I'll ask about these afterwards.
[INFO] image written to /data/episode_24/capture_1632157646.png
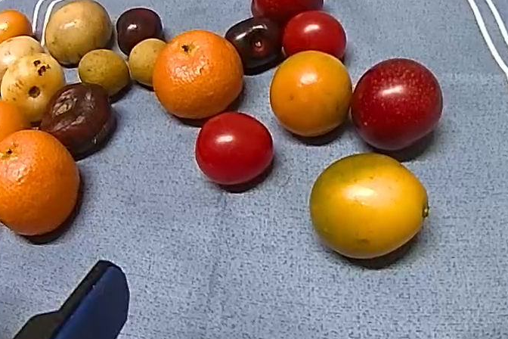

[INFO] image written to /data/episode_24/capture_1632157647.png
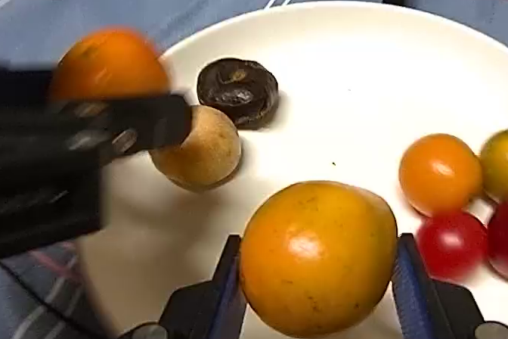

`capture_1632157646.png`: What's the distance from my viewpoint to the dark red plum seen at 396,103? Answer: About 18.5cm from the camera.
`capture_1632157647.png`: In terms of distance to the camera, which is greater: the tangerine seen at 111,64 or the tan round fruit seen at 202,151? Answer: My answer is the tan round fruit.
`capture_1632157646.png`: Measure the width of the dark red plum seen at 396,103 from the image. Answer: It measures about 4.0cm.
